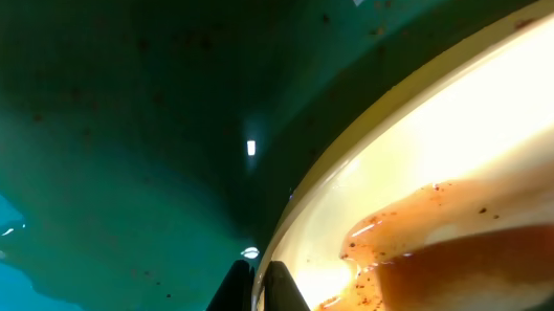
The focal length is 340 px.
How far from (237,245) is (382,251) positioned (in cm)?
4.5

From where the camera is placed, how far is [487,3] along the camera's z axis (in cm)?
7.0

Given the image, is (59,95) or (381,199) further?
(381,199)

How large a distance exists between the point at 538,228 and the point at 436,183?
0.139 feet

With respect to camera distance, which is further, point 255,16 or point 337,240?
point 337,240

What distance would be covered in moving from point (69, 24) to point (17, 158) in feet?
0.13

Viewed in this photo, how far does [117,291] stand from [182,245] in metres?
0.04

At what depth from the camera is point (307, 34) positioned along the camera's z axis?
0.07 m

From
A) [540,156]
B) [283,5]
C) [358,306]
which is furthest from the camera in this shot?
[358,306]

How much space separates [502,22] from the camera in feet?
0.24

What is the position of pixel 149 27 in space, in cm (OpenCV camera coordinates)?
(-2.5, -2.5, 6.5)

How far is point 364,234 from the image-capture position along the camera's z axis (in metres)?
0.10

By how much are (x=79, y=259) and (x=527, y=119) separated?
131 millimetres

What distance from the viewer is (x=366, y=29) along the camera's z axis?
0.230ft

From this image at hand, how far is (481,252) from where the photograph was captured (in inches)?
4.01

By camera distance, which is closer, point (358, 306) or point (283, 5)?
point (283, 5)

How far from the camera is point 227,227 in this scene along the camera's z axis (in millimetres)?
100

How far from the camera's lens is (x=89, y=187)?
0.09 metres

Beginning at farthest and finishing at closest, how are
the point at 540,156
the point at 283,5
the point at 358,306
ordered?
the point at 358,306 → the point at 540,156 → the point at 283,5

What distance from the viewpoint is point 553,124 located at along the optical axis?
0.280ft

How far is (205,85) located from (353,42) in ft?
0.11

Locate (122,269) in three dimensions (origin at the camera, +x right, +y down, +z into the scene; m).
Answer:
(-0.051, 0.038, 0.109)

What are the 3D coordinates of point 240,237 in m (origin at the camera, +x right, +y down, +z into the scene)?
(-0.011, 0.025, 0.103)
